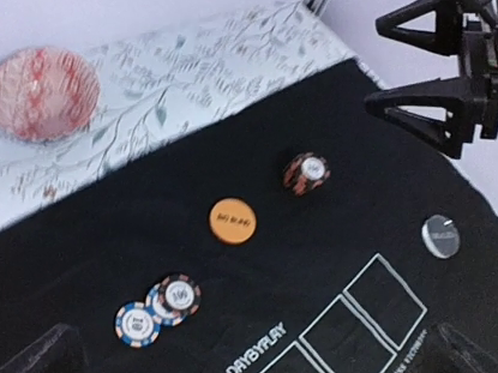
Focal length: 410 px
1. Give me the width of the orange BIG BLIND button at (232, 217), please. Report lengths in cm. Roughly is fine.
Around 5 centimeters
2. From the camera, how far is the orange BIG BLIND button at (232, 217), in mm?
Around 420 millimeters
